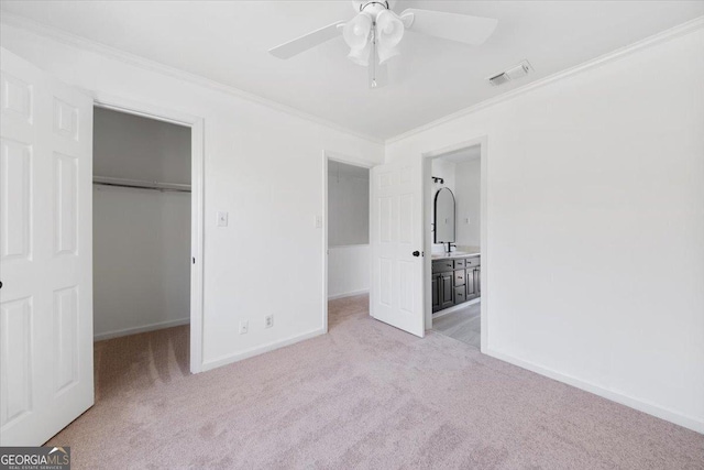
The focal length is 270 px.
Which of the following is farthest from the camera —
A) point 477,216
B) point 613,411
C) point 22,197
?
point 477,216

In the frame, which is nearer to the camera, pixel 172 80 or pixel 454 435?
pixel 454 435

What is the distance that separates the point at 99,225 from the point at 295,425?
282 cm

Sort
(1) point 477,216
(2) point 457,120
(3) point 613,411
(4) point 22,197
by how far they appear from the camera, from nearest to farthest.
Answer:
(4) point 22,197
(3) point 613,411
(2) point 457,120
(1) point 477,216

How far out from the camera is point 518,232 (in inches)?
90.6

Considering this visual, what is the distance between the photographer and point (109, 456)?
1.37 metres

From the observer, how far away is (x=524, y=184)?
2.27 meters

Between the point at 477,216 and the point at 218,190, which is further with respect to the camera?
the point at 477,216

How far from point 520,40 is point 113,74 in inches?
105

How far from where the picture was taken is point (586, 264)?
1957 millimetres

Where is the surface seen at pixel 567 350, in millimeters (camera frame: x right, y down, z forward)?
(1617, 869, 2057)

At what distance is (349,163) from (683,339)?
2983 millimetres

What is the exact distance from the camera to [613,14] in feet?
4.92

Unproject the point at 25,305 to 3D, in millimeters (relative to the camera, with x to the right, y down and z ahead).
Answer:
(-1625, 351, 1362)

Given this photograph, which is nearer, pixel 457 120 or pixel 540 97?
pixel 540 97

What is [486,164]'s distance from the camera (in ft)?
8.23

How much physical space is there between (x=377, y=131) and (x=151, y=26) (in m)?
2.21

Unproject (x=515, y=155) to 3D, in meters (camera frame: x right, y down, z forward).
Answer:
(1.38, -0.67, 2.32)

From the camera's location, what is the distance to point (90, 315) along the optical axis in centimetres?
172

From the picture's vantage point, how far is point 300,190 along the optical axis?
9.10 feet

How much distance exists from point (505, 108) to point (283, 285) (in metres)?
2.58

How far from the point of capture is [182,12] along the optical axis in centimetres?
151

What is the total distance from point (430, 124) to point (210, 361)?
310 centimetres
